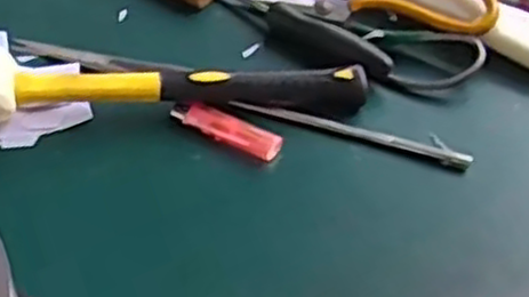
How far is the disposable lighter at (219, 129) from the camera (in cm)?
57.4
